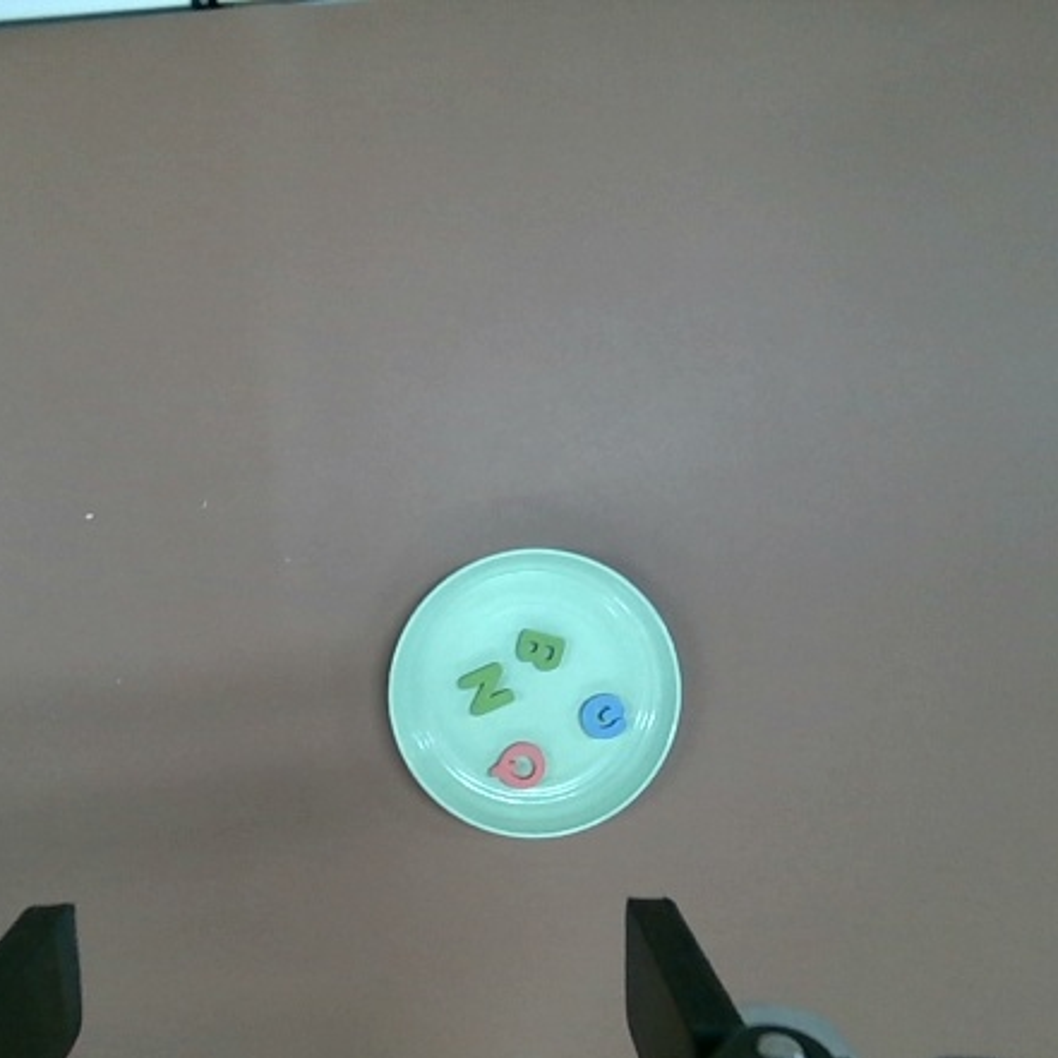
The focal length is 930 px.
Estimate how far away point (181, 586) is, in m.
0.653
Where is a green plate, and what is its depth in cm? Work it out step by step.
Position in the image: (533, 684)
Edges: (389, 693), (680, 693)
Apparent size = 680 − 389 = 291 px
Physical size ≈ 20.0 cm
Distance from the camera = focal length × physical size / apparent size = 930 × 20.0 / 291 = 63.9 cm
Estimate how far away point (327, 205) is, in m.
0.637
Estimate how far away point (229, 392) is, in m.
0.645
